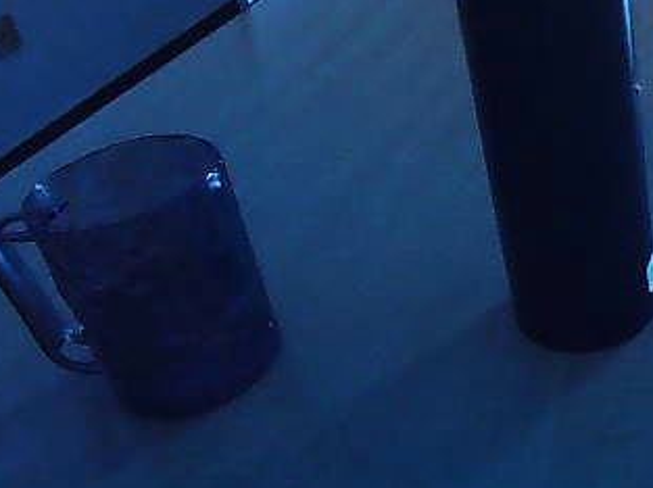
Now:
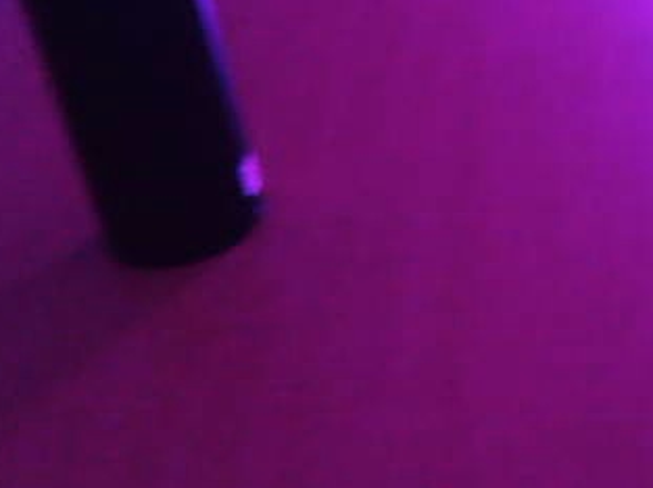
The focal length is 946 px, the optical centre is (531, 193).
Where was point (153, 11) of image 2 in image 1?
[591, 123]
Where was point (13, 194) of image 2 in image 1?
[432, 243]
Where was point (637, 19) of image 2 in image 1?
out of view
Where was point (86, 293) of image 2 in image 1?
[498, 364]
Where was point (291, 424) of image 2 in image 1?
out of view
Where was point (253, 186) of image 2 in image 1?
out of view
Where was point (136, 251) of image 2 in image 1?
[544, 331]
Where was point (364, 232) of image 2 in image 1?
out of view
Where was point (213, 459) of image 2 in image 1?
out of view
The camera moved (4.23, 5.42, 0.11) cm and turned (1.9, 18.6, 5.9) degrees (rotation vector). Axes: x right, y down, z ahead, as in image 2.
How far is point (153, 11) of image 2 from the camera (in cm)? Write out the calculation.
Same point in image 1: (591, 123)
Lens distortion: small
Without the rotation = (591, 123) rotated by (-1.9, -18.6, -5.9) degrees = (272, 163)
Parallax in y = 163 - 11 = 152 px
Pixels from centre = 163 - 193 = -30 px
Depth = (focal length * move down - pixels from centre * move ahead) / parallax = (946 * 5.42 - (-30) * 0.11) / 152 = (5127.32 - (-3.3)) / 152 = 5130.62 / 152 = 33.8 cm
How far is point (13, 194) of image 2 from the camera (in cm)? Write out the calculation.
Same point in image 1: (432, 243)
Lens distortion: small
Without the rotation = (432, 243) rotated by (-1.9, -18.6, -5.9) degrees = (107, 309)
Parallax in y = 309 - 194 = 115 px
Pixels from centre = 309 - 193 = 116 px
Depth = (focal length * move down - pixels from centre * move ahead) / parallax = (946 * 5.42 - 116 * 0.11) / 115 = (5127.32 - 12.76) / 115 = 5114.56 / 115 = 44.5 cm
